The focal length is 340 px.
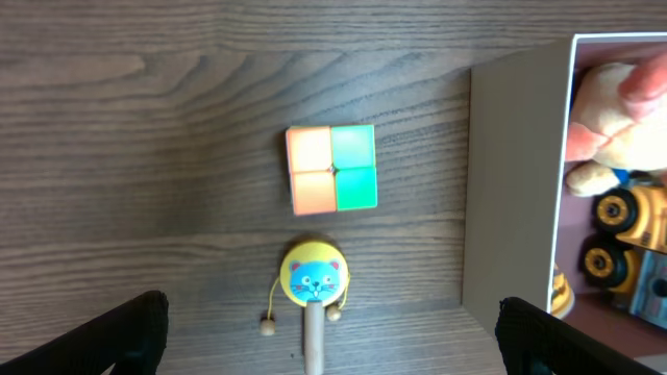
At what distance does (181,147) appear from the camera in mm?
228

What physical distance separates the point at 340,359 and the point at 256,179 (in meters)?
0.160

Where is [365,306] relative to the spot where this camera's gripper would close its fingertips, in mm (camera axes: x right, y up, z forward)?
(26, -59, 172)

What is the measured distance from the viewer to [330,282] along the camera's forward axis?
24.8cm

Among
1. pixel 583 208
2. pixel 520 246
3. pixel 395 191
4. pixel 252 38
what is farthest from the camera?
pixel 583 208

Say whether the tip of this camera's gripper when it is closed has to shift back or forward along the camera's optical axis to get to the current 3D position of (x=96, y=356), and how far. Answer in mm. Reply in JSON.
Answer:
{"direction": "back", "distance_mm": 28}

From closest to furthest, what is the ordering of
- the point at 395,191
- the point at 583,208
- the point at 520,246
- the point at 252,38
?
the point at 520,246, the point at 252,38, the point at 395,191, the point at 583,208

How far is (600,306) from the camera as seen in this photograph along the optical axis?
26.9 centimetres

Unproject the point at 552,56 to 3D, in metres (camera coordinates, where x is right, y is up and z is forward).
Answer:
(0.109, 0.066, 0.166)

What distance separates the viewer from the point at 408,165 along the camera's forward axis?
25.1 cm

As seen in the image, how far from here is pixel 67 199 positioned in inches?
8.86

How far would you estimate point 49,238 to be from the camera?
0.228m

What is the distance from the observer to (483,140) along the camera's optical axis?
23.4 cm

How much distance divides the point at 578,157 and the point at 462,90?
0.288ft

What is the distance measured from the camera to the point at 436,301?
0.274m

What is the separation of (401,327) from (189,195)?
0.637ft

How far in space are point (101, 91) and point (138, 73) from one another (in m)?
0.026

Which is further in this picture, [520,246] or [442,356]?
[442,356]

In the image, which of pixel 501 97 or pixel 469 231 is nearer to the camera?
pixel 501 97

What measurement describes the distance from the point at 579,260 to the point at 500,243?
0.120m

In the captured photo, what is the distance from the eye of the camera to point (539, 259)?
18.3cm

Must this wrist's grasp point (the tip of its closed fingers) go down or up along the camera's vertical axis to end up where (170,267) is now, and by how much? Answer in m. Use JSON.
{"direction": "down", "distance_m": 0.022}

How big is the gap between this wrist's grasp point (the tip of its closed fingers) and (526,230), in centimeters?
14.8

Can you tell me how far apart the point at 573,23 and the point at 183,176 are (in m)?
0.302

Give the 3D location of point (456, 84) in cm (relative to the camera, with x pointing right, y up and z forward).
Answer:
(8.9, 7.6, 24.5)

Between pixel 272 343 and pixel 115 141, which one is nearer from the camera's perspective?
pixel 115 141

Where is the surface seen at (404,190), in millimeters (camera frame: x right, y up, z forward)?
(53, -1, 254)
